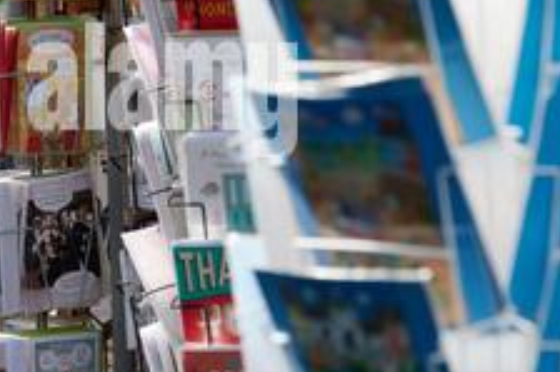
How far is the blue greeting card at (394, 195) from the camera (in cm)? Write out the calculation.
Opposite edges: (361, 80), (448, 320)
True size ≈ 31.9 cm
Size in pixels = sqrt((448 - 361)^2 + (320 - 80)^2) = 255 px
Focal length ≈ 4650 px
Distance = focal length * true size / size in pixels = 4650 * 31.9 / 255 = 581.7 cm
